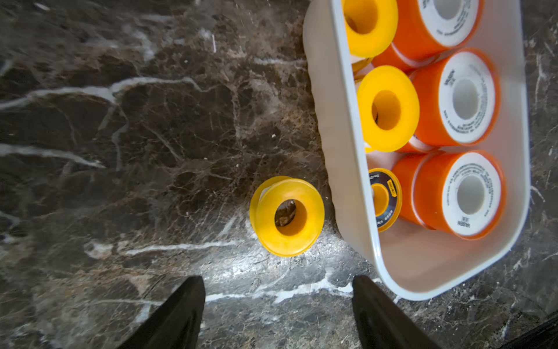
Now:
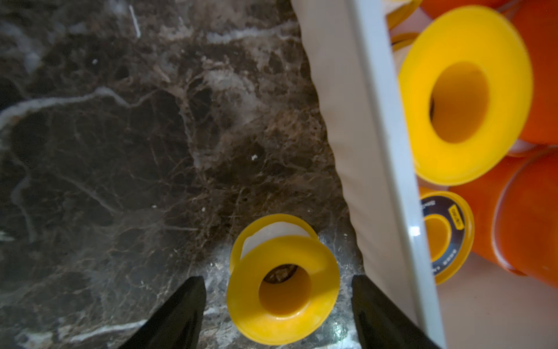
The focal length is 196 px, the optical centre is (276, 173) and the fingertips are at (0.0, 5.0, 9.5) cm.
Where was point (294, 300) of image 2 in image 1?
[295, 230]
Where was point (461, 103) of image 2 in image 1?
[389, 113]
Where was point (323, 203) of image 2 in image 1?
[314, 173]
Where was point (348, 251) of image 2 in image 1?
[327, 209]
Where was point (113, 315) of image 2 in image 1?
[161, 237]
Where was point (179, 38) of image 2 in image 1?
[238, 57]
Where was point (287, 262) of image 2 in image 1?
[294, 197]
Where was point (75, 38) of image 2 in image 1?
[177, 46]
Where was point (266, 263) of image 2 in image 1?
[282, 195]
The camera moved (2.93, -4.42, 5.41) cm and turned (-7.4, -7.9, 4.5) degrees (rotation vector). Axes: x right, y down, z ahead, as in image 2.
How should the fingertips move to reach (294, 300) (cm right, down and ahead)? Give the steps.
Same point in image 1: (295, 230)
Lens distortion: small
Without the rotation = (295, 230) rotated by (7.4, 7.9, -4.5) degrees = (325, 202)
Disparity in y = 202 - 300 = -98 px
Pixels from centre = 202 - 173 = 29 px
Depth = (focal length * move down - pixels from centre * move ahead) / disparity = (196 * (-4.42) - 29 * 5.41) / (-98) = (-866.32 - 156.89) / (-98) = -1023.21 / (-98) = 10.4 cm
Right of the camera ≈ 1.0 cm
Down from the camera ≈ 6.3 cm
Offset = (right, down, depth) - fingertips = (1.0, 6.3, 10.4) - (0.0, 5.0, 9.5) = (1.0, 1.3, 0.9) cm
Between the fingers? maybe
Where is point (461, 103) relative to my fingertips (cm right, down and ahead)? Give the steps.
Same point in image 1: (389, 113)
Lens distortion: small
Without the rotation = (389, 113) rotated by (7.4, 7.9, -4.5) degrees = (429, 65)
Disparity in y = 65 - 103 = -38 px
Pixels from centre = 65 - 173 = -108 px
Depth = (focal length * move down - pixels from centre * move ahead) / disparity = (196 * (-4.42) - (-108) * 5.41) / (-38) = (-866.32 - (-584.28)) / (-38) = -282.04 / (-38) = 7.4 cm
Right of the camera = (x - centre x) * depth / focal length = (461 - 276) * 7.4 / 196 = 7.0 cm
Down from the camera = (y - centre y) * depth / focal length = (103 - 173) * 7.4 / 196 = -2.6 cm
Offset = (right, down, depth) - fingertips = (7.0, -2.6, 7.4) - (0.0, 5.0, 9.5) = (7.0, -7.6, -2.1) cm
Between the fingers? no
